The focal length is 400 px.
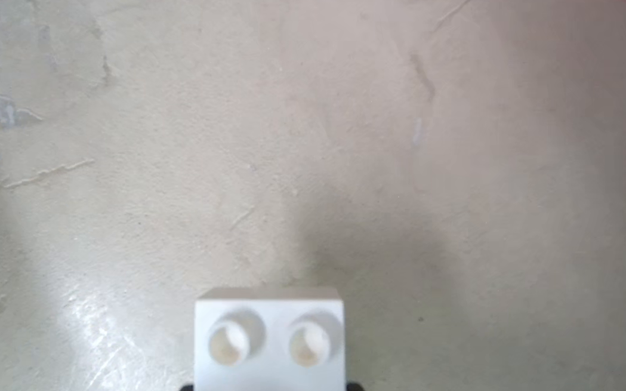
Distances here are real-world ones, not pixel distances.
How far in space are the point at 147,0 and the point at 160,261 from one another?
95 mm

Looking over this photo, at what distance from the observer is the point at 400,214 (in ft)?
0.483

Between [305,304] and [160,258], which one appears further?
[160,258]

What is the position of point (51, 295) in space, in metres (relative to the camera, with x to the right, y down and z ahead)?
(-0.098, 0.035, 0.143)

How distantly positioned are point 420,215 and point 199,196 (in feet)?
0.263

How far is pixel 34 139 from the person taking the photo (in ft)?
0.479

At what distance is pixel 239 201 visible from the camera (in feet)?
0.480

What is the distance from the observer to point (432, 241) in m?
0.147

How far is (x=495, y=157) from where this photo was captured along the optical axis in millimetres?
149

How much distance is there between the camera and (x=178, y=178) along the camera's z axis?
14.6 centimetres

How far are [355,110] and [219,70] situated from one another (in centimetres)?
5.3

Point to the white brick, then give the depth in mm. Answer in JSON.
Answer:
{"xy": [266, 351], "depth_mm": 92}

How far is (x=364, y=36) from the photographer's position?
0.497ft

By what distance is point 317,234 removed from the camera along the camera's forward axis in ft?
0.480

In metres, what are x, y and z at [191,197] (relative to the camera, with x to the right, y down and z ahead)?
(-0.046, 0.001, 0.146)

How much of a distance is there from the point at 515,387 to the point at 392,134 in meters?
0.089

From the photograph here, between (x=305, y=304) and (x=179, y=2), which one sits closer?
(x=305, y=304)
